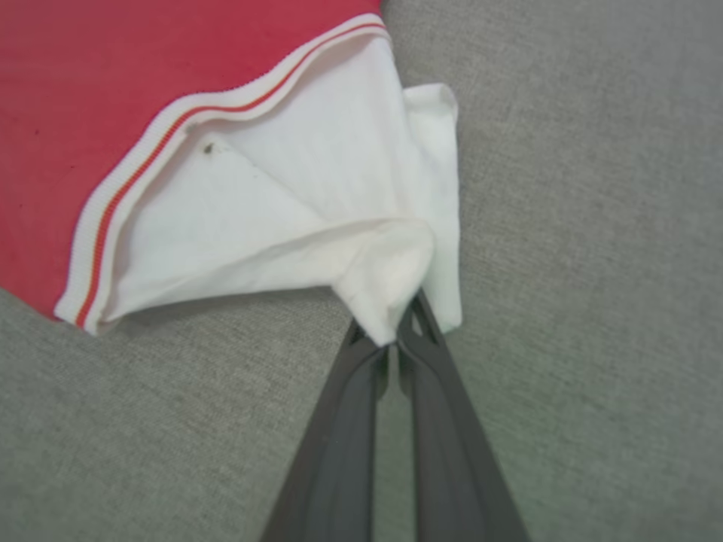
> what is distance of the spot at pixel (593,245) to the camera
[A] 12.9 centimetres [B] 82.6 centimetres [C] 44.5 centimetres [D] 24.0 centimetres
[A]
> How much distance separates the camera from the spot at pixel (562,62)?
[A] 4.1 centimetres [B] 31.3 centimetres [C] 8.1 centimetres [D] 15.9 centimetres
[D]
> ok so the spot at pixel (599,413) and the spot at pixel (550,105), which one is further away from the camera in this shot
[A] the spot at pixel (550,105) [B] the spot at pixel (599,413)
[A]
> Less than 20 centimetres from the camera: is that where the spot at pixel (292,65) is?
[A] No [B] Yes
[B]
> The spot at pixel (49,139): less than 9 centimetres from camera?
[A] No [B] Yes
[A]
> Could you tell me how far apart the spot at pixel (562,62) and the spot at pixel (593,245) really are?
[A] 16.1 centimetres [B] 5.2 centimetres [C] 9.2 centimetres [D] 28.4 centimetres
[C]
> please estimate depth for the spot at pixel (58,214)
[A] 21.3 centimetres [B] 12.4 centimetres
[B]
